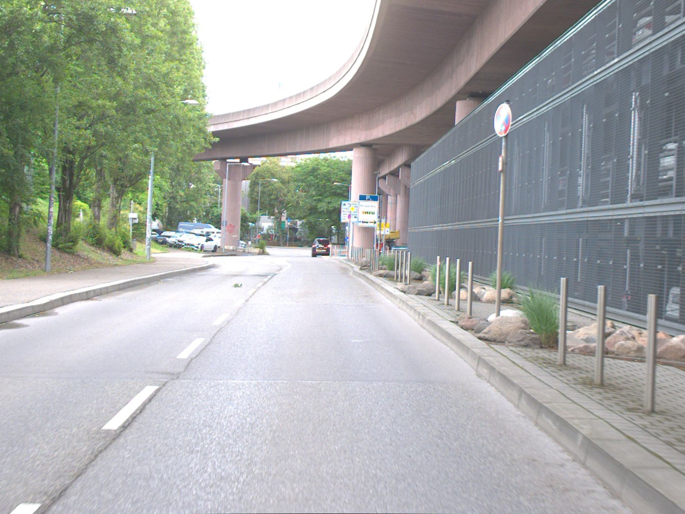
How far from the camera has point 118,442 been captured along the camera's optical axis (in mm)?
10359

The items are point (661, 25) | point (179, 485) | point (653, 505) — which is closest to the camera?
point (653, 505)

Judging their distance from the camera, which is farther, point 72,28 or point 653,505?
point 72,28

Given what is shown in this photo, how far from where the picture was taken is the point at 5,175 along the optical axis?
1721 inches

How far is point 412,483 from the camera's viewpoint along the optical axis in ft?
29.3

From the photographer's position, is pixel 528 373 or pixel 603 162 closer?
pixel 528 373

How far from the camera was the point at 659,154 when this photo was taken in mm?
23432

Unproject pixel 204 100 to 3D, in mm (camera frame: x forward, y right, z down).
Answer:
(74789, -7050, -7936)

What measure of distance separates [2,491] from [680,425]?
5062 mm

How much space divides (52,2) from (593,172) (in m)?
14.5

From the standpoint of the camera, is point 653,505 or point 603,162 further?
point 603,162

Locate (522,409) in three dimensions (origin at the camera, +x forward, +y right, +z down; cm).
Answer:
(1277, 157, 131)

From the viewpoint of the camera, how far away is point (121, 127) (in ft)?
190

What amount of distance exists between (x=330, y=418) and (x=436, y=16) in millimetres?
51885

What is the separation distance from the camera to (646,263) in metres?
24.8

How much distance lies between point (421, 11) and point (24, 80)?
22307mm

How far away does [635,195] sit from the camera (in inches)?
1001

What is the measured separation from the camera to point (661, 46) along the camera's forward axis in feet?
77.7

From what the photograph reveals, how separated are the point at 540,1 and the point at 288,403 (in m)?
33.1

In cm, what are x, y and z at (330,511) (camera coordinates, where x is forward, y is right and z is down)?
(805, -6, 138)

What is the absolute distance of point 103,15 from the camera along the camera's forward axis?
38.2 metres

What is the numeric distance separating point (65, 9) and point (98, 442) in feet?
99.7

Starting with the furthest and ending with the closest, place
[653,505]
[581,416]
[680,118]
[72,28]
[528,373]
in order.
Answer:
[72,28], [680,118], [528,373], [581,416], [653,505]
